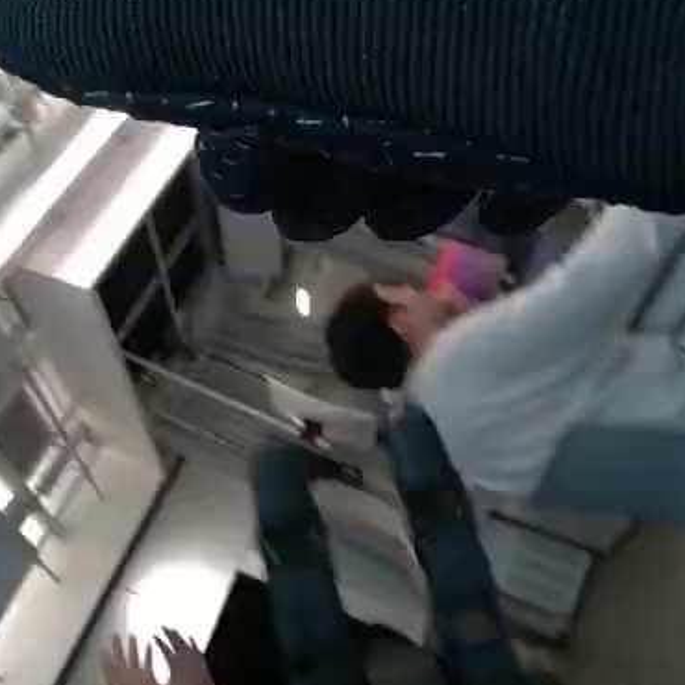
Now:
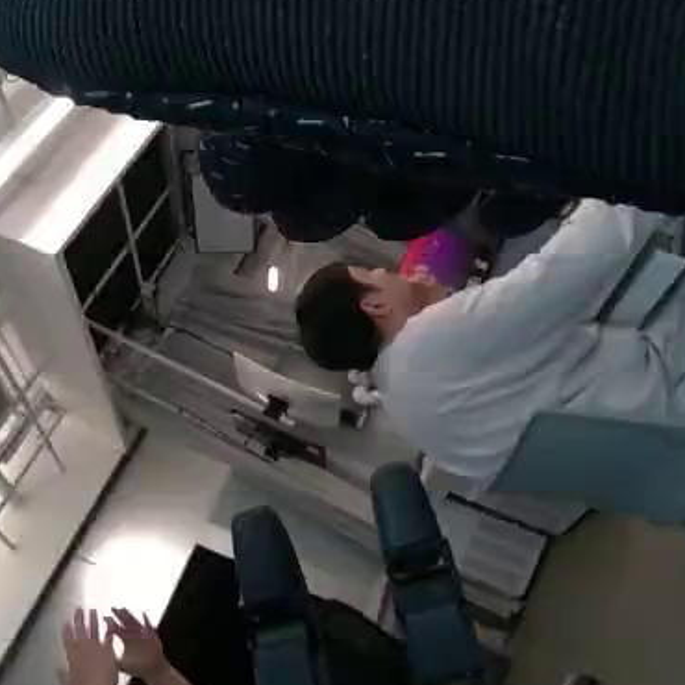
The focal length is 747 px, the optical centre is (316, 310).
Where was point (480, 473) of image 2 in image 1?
[518, 487]
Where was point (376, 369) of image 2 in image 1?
[407, 385]
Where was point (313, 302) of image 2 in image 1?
[341, 322]
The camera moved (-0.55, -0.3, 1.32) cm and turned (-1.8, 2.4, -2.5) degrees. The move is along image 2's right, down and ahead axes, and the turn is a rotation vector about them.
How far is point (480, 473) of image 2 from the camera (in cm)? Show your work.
Match in image 1: (518, 487)
Lens distortion: small
Without the rotation = (518, 487) rotated by (1.8, -2.4, 2.5) degrees = (476, 469)
Shift in x = 476 - 480 = -4 px, too small to triangulate
Depth by eye ≈ 133.4 cm
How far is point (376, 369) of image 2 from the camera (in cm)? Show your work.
Match in image 1: (407, 385)
Lens distortion: small
Without the rotation = (407, 385) rotated by (1.8, -2.4, 2.5) degrees = (372, 364)
Shift in y = 364 - 369 = -5 px, too small to triangulate
Depth by eye ≈ 141.4 cm
